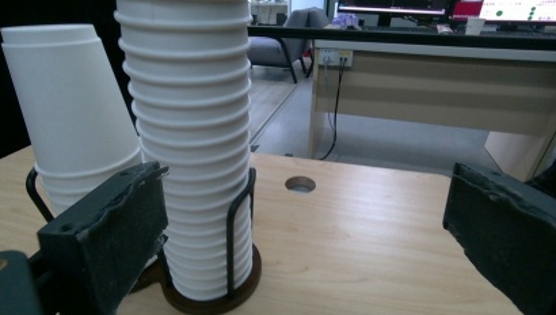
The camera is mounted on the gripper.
**Question:** Which is the more faraway one, pixel (x=441, y=177) or pixel (x=456, y=56)?
**Answer:** Pixel (x=456, y=56).

**Question:** Straight-line distance, pixel (x=456, y=56) to pixel (x=441, y=177)?
**Answer:** 1.1 m.

**Question:** Estimate depth: pixel (x=280, y=151).
**Answer:** 2.0 m.

**Question:** Report the point-to-point distance between pixel (x=280, y=151) and pixel (x=200, y=94).
**Answer:** 1.8 m.

**Question:** Does the gap between the lens and pixel (x=441, y=107) exceed 0.8 m?
**Answer:** Yes.

**Question:** Pixel (x=200, y=94) is how far from the camera?
**Answer:** 0.2 m.

**Question:** Is pixel (x=549, y=30) more in the foreground than pixel (x=190, y=235)?
**Answer:** No.

**Question:** How far apart, point to point, are pixel (x=441, y=107) and pixel (x=549, y=30)?
**Answer:** 0.7 m.

